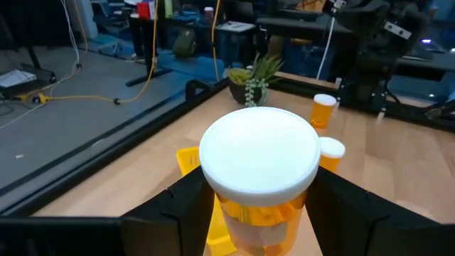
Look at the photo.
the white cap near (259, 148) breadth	4.1 cm
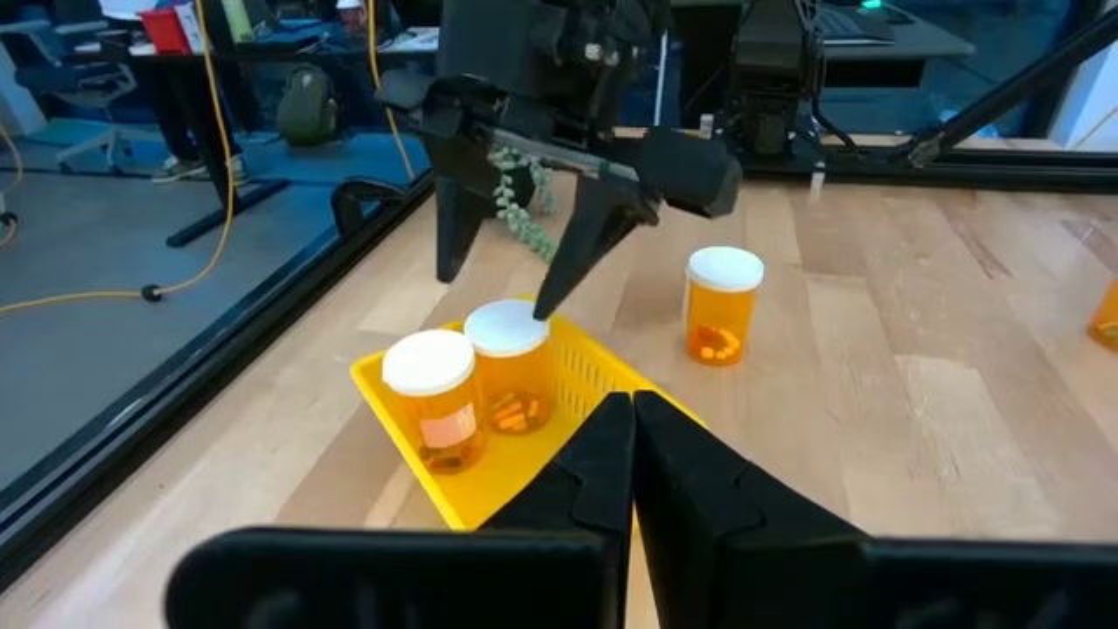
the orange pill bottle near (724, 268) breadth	4.1 cm
